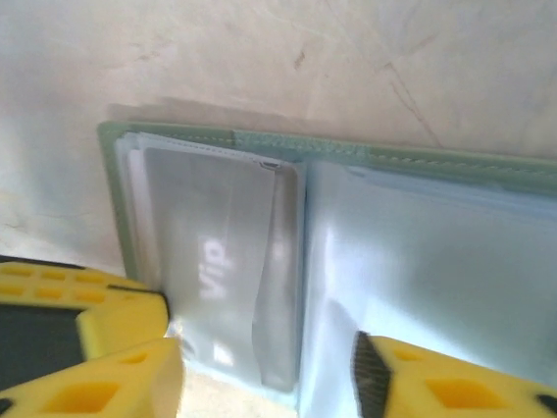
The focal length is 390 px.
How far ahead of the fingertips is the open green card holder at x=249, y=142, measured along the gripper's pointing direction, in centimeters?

4.9 cm

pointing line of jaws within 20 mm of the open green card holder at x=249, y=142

nope

